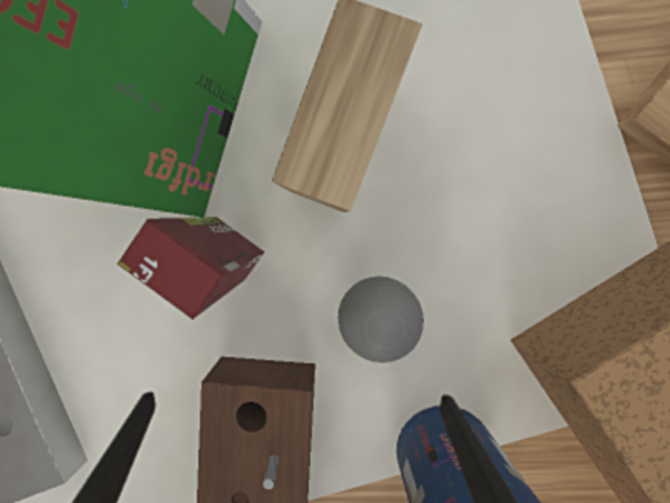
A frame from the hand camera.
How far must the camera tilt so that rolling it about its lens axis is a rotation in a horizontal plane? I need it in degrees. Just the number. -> 5
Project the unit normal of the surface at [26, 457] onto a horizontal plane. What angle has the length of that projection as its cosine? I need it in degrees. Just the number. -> 90
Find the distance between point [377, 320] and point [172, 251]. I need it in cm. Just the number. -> 10
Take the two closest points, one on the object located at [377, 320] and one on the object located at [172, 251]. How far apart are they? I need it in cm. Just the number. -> 5
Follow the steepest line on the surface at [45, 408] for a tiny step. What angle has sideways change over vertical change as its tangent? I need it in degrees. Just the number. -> 0
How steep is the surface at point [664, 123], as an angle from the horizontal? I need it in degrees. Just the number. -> 0
